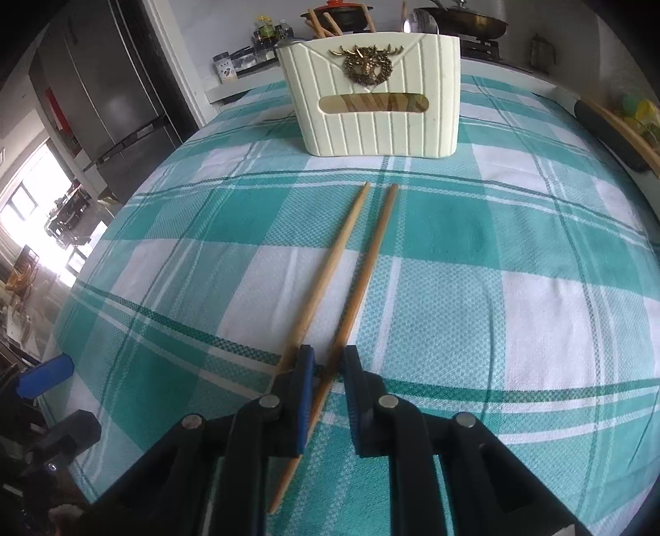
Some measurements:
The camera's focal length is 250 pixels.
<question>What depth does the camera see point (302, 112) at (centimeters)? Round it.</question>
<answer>Roughly 20 cm.</answer>
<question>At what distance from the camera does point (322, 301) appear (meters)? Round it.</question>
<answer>Roughly 0.15 m.</answer>
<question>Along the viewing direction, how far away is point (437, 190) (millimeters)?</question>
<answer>Roughly 182 mm.</answer>
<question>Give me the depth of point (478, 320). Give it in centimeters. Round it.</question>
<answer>Roughly 12 cm.</answer>
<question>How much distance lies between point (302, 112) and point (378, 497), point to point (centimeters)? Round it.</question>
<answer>Roughly 29 cm.</answer>
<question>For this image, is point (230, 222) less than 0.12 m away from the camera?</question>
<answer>No.</answer>
